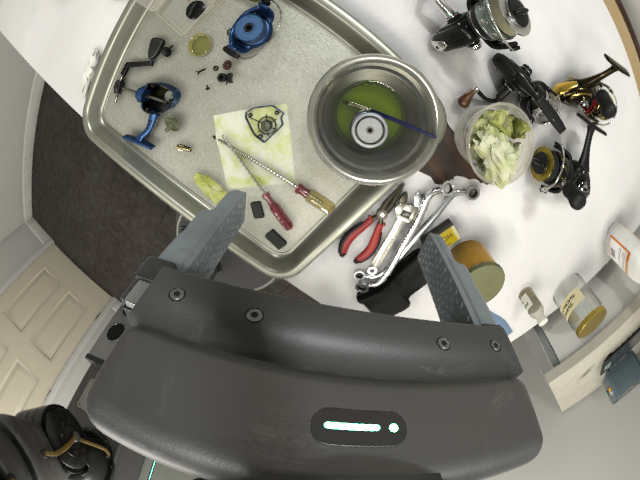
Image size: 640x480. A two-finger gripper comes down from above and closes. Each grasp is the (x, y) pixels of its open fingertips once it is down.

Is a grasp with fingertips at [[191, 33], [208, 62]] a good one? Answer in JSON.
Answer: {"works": false, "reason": "blocked"}

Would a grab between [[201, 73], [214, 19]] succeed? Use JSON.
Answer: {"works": true}

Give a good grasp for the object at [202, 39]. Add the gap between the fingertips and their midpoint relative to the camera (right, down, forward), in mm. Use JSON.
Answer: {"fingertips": [[194, 65], [209, 26]], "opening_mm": 52, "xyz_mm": [-140, -230, 226]}

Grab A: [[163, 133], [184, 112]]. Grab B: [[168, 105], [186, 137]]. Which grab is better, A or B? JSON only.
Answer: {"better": "A", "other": "blocked"}

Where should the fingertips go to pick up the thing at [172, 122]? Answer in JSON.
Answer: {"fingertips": [[166, 133], [183, 113]]}

